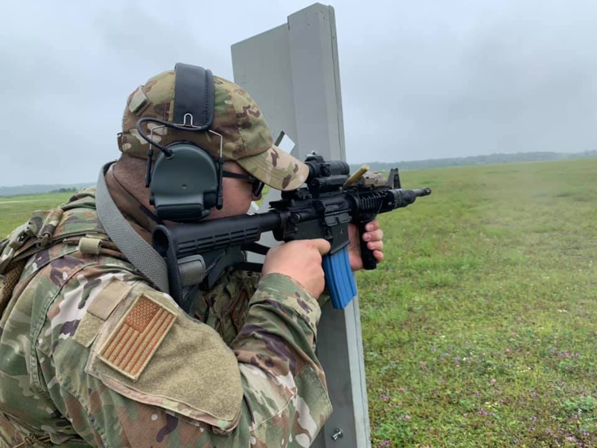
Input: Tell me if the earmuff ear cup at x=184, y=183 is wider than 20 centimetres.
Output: no
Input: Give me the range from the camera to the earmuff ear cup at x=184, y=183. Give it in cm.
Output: It's roughly 84.2 centimetres from the lens.
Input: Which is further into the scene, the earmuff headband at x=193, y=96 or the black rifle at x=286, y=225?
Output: The black rifle, by depth.
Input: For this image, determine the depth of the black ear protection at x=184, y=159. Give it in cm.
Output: Its depth is about 83.5 centimetres.
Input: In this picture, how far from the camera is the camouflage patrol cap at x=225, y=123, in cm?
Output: It's about 87.2 centimetres away.
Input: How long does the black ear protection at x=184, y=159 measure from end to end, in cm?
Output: I'd guess 21.5 centimetres.
